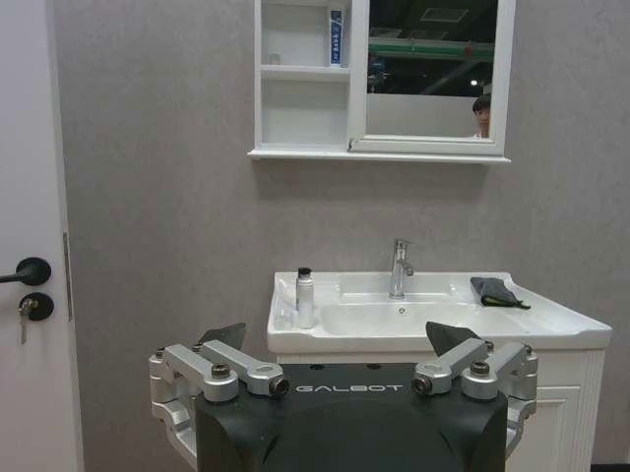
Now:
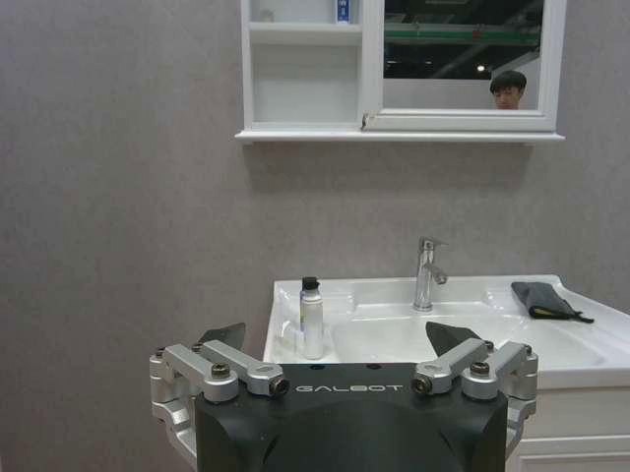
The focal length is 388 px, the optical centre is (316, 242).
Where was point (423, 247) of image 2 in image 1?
[397, 246]
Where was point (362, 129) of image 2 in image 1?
[349, 150]
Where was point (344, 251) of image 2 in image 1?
[332, 248]
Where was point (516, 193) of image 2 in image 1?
[475, 204]
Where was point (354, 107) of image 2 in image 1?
[343, 132]
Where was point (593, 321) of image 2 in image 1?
[529, 307]
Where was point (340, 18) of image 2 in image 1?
[333, 61]
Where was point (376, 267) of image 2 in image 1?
[359, 263]
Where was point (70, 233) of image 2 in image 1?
[107, 229]
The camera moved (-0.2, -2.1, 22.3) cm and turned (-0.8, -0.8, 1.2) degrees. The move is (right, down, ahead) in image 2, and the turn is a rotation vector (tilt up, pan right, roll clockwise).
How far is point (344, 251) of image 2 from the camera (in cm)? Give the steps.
In image 1: (332, 248)
Lens distortion: small
Without the rotation = (332, 248) rotated by (0.8, 0.8, -1.2) degrees = (337, 242)
Disparity in y = 242 − 251 = -9 px, too small to triangulate
Estimated depth ≈ 105.8 cm
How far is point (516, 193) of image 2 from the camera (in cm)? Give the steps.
In image 1: (475, 204)
Lens distortion: small
Without the rotation = (475, 204) rotated by (0.8, 0.8, -1.2) degrees = (481, 195)
Disparity in x = 481 − 516 = -35 px
Pixels from centre = 481 − 316 = 165 px
Depth = (focal length × move right − pixels from centre × move ahead) ÷ disparity = (388 × (-0.2) − 165 × 22.3) ÷ (-35) = (-77.6 − 3679.5) ÷ (-35) = -3757.1 ÷ (-35) = 107.3 cm
